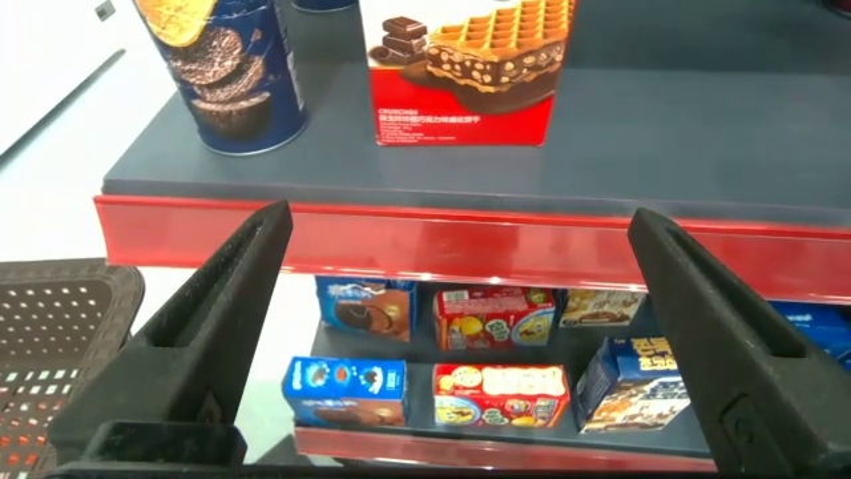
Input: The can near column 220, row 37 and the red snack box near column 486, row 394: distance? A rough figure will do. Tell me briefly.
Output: Around 41cm.
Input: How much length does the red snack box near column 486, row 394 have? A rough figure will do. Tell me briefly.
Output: Estimated 15cm.
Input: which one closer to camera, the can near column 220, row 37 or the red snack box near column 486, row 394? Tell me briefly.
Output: The can sits closer.
